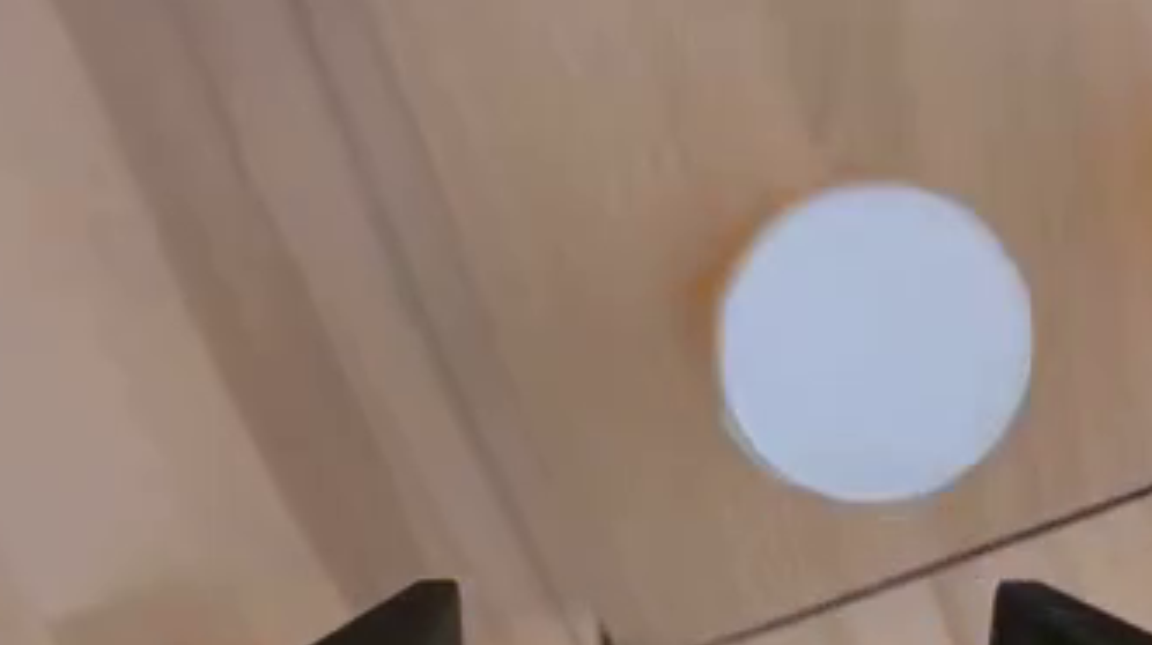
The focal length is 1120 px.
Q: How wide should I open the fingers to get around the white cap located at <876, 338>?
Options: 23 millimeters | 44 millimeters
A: 44 millimeters
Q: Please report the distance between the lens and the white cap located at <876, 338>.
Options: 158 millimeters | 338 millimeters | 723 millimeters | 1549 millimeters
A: 158 millimeters
